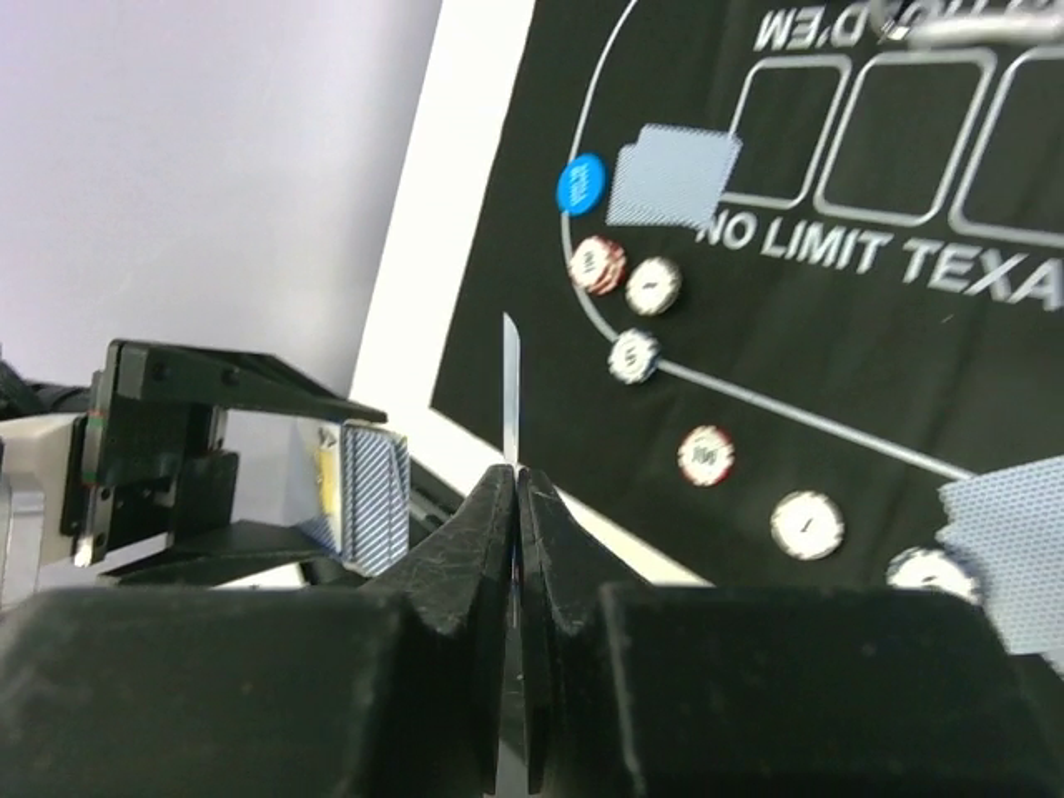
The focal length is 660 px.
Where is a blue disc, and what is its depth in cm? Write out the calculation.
Pixel: (582, 183)
Edges: (567, 213), (595, 157)
Apparent span = √((595 - 567)² + (213 - 157)²) = 63 px
Physical span ≈ 5.1 cm
Distance from the camera = focal length · physical span / apparent span = 660 · 5.1 / 63 = 53.4 cm
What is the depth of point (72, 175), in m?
0.610
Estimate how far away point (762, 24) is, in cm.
44.5
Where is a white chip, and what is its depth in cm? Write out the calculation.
Pixel: (652, 290)
Edges: (632, 307), (674, 265)
Apparent span = √((674 - 632)² + (307 - 265)²) = 59 px
Physical span ≈ 4.3 cm
Distance from the camera = focal length · physical span / apparent span = 660 · 4.3 / 59 = 48.1 cm
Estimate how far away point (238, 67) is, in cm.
67.0
